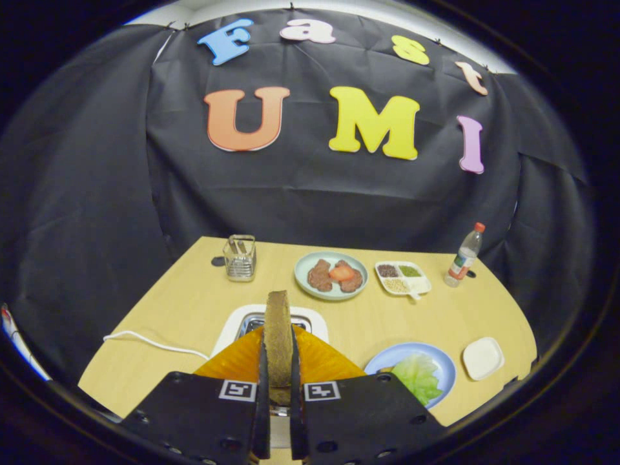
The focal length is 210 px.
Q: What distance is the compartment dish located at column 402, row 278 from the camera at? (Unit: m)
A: 0.558 m
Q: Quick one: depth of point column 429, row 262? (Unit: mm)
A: 678 mm
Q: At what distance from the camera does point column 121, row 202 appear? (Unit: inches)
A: 19.0 in
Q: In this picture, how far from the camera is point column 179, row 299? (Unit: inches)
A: 16.1 in
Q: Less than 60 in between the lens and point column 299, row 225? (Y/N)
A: Y
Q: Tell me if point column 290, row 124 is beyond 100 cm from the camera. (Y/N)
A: N
